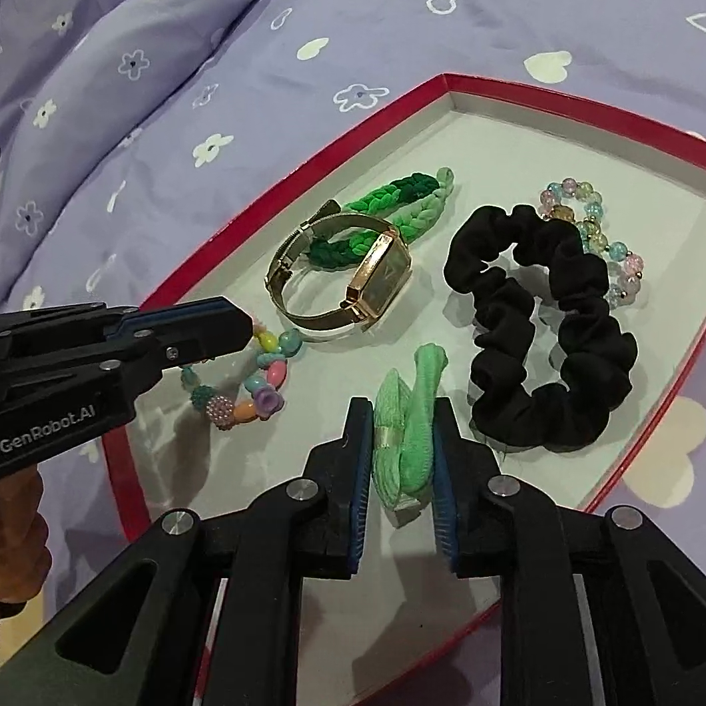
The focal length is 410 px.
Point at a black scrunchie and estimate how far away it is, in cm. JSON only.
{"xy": [559, 416], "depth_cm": 11.1}
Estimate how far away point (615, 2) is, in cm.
22.5
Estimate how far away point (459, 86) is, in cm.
24.2
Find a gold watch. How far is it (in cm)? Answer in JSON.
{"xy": [385, 266], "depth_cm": 16.4}
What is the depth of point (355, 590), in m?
0.108
